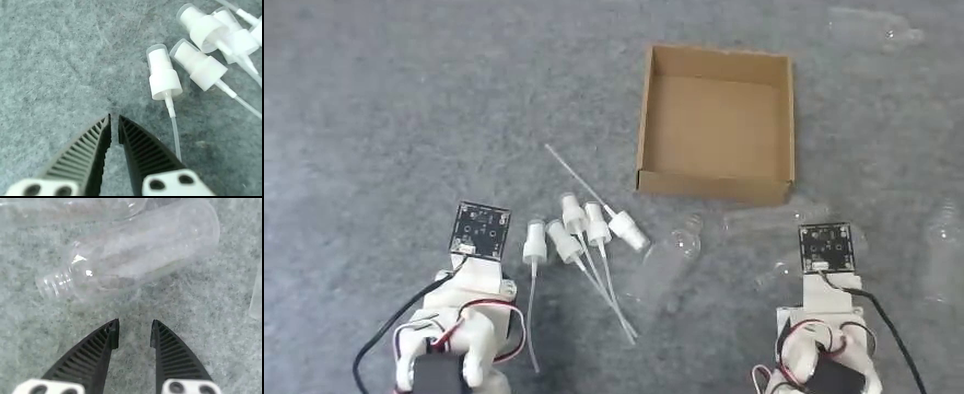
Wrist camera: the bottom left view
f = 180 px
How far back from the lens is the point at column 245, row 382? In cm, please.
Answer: 15.0
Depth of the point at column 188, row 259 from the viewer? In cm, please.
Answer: 14.7
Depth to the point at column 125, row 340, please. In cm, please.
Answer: 13.4
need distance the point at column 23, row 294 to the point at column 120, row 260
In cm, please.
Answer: 7.0
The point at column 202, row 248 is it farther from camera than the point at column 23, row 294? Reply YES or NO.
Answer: YES.
